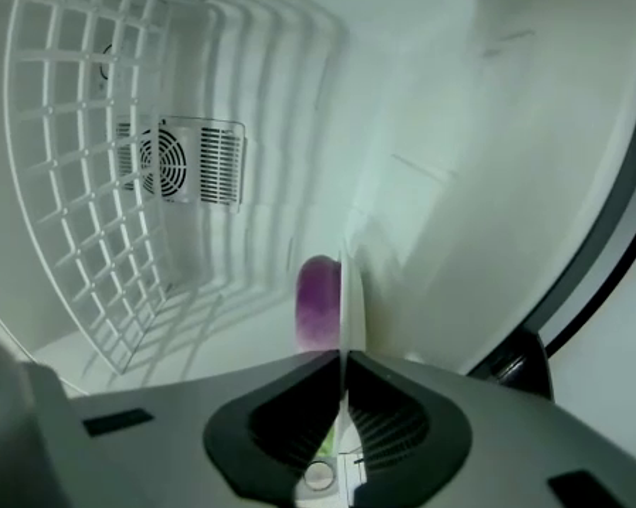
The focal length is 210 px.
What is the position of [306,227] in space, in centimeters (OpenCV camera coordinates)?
(-1.5, -3.4, 26.9)

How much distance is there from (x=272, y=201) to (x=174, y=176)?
12.2cm

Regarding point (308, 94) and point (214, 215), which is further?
point (214, 215)

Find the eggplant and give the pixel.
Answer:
[318,299]

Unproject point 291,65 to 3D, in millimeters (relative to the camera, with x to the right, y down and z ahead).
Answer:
(-32, -183, 170)

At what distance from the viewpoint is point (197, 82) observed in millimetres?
177

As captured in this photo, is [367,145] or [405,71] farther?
[367,145]

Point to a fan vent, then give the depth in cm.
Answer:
[187, 160], 22.1 cm

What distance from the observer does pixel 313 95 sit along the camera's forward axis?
7.33 inches

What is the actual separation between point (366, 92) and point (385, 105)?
0.024 meters

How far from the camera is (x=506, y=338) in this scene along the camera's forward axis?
59mm

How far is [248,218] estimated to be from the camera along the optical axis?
26.6 cm

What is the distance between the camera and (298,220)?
26.4 centimetres

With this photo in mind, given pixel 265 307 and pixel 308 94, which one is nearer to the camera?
pixel 308 94

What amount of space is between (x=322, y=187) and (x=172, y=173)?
0.179 m

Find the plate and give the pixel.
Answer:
(346, 304)

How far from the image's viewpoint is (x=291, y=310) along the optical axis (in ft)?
0.995

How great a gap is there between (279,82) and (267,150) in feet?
0.235

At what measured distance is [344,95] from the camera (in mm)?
183

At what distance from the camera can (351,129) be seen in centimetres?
20.2
